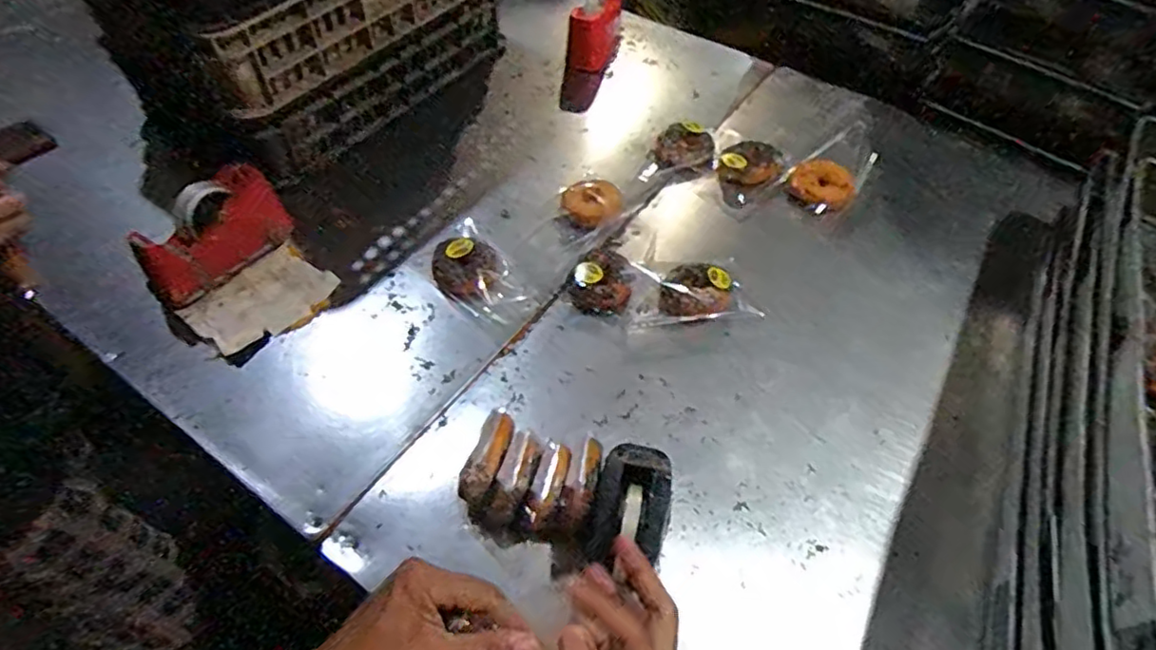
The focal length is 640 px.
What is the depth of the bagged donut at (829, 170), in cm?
107.7
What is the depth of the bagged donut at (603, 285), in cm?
92.0
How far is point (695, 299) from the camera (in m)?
0.892
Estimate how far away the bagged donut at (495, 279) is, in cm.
92.8
